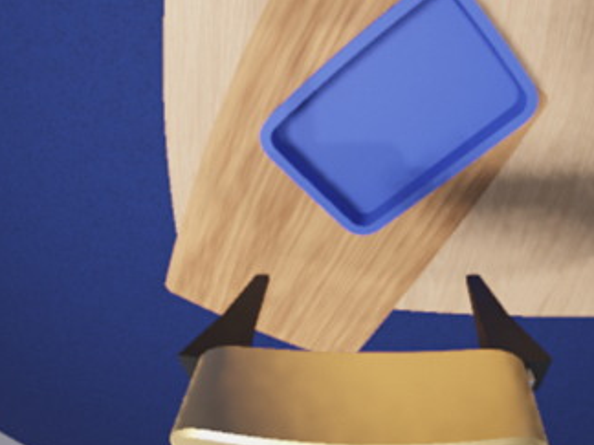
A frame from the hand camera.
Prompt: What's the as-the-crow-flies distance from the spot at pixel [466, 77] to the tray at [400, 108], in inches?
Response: approx 2.0 inches

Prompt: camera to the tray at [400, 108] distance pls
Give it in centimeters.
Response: Approximately 25.8 centimeters.

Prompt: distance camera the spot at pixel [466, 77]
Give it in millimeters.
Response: 237 millimeters, roughly.

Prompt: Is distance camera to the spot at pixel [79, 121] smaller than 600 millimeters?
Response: no

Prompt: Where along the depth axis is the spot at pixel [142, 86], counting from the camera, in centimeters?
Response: 105.7 centimeters, roughly.

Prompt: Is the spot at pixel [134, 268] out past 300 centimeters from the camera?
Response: no

